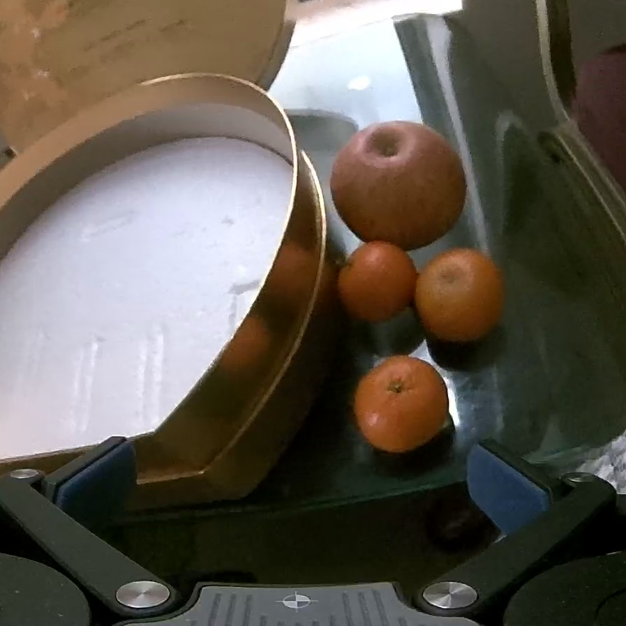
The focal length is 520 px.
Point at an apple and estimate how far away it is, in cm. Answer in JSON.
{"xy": [397, 180], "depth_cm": 25.7}
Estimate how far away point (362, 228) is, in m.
0.273
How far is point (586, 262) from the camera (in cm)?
28.0
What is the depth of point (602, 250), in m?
0.291
